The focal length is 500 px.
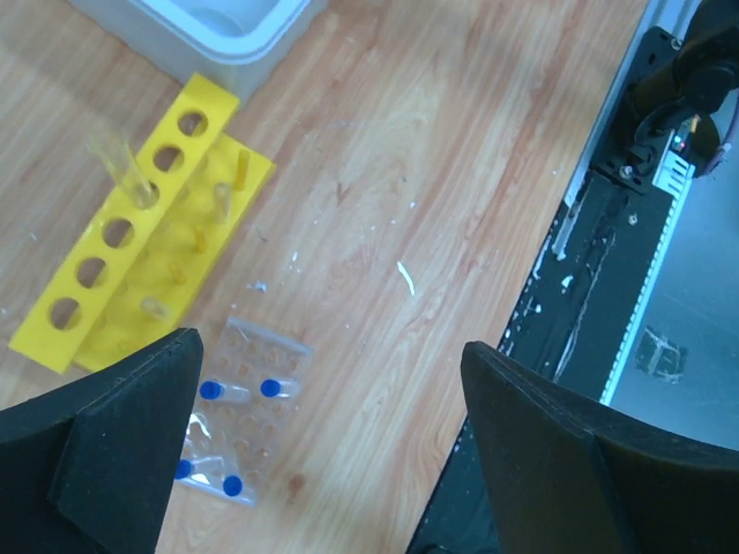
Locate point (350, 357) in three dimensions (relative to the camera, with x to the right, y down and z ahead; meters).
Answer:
(-0.018, 0.072, 0.449)

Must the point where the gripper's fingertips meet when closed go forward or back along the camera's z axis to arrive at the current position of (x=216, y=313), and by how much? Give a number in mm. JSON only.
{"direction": "forward", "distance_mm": 274}

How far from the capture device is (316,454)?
1.406ft

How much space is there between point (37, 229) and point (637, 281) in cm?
57.7

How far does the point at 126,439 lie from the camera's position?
0.094 metres

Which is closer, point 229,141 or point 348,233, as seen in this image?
point 229,141

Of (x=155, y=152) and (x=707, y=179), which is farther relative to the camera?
(x=707, y=179)

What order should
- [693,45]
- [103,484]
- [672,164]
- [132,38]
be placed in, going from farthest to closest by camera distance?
[672,164] → [693,45] → [132,38] → [103,484]

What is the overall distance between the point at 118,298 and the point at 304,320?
156 millimetres

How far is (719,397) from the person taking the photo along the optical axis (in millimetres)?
546

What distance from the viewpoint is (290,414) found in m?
0.426

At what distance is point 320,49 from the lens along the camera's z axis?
0.486 m

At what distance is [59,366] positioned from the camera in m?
0.304

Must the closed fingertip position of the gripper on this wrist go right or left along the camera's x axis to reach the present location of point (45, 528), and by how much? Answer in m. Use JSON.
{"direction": "left", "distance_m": 0.035}

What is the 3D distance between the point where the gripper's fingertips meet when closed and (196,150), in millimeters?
254

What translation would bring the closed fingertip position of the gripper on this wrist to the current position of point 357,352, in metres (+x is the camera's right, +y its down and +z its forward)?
(0.001, 0.048, 0.303)

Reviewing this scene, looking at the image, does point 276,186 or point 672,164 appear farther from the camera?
point 672,164

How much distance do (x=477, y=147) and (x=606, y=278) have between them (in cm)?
19.0

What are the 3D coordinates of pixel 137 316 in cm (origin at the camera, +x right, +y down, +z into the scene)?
(-18.9, 3.2, 39.2)

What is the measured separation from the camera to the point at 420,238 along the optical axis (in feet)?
1.589

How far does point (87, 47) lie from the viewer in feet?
1.394

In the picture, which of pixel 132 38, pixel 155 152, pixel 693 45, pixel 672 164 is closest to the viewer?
pixel 155 152

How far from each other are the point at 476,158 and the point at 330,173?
5.99 inches

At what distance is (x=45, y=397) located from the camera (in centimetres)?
8.9

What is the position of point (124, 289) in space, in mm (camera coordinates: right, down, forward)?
(-199, 10, 388)

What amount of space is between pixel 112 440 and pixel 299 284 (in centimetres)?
35.9

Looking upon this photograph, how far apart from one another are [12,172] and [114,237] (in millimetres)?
151
